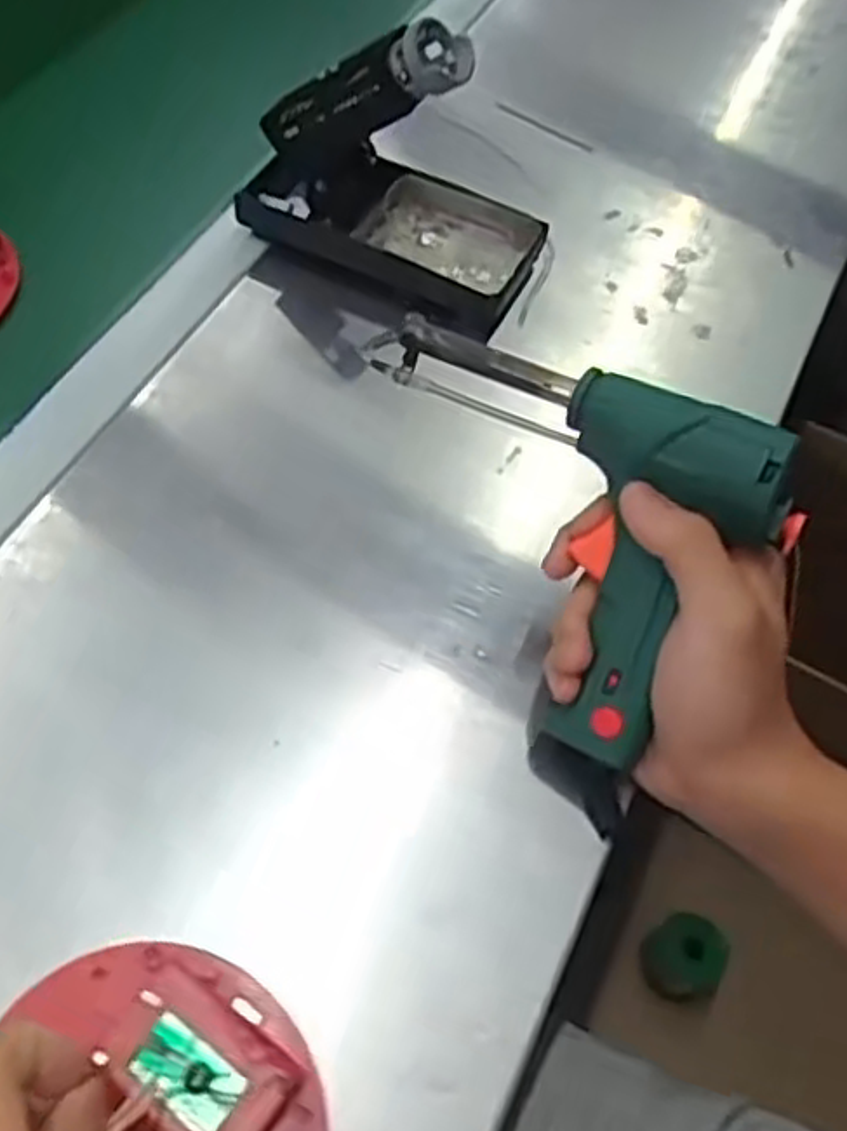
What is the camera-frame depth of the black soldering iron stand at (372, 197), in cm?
56.4
